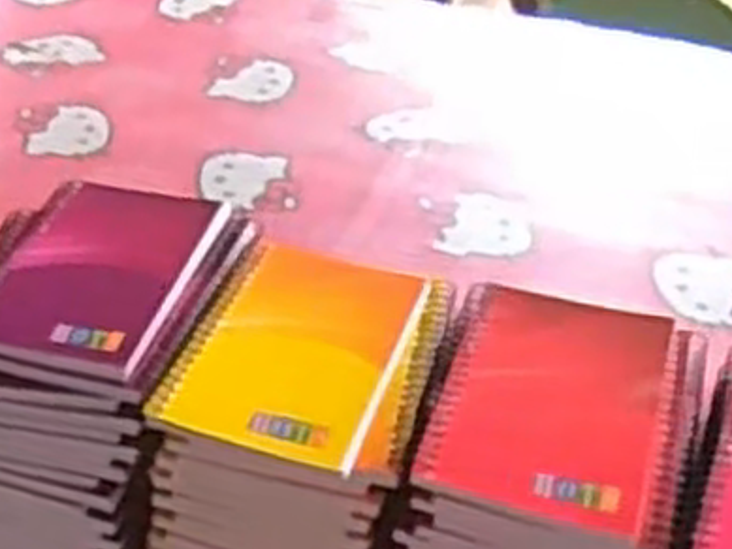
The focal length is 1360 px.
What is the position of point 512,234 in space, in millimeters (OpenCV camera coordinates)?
(98, -28, 938)

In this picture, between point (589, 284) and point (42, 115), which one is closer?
point (589, 284)

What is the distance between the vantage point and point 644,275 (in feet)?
2.984

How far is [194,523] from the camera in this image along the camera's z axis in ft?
1.812

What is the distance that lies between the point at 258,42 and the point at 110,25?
131mm

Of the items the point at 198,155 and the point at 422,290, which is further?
the point at 198,155

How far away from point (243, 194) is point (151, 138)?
103 millimetres

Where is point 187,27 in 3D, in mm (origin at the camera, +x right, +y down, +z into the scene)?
(-154, -215, 1162)

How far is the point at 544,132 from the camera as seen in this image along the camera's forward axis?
1045 mm

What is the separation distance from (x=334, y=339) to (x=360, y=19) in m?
0.675

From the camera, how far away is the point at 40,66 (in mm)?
1086

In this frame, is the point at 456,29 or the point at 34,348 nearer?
the point at 34,348

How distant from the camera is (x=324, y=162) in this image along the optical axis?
3.245 feet

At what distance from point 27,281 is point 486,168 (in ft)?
1.623

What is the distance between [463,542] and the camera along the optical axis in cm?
52.1

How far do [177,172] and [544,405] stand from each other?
486mm

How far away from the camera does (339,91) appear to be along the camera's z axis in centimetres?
108.4

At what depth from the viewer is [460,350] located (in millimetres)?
565

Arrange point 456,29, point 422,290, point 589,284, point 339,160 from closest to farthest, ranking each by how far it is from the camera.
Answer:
1. point 422,290
2. point 589,284
3. point 339,160
4. point 456,29

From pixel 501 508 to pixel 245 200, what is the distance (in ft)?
1.568

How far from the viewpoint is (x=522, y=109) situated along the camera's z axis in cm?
107.3

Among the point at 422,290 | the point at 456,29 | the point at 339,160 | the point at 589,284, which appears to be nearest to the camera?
the point at 422,290

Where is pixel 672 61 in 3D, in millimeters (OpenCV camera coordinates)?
(254, -179, 1167)
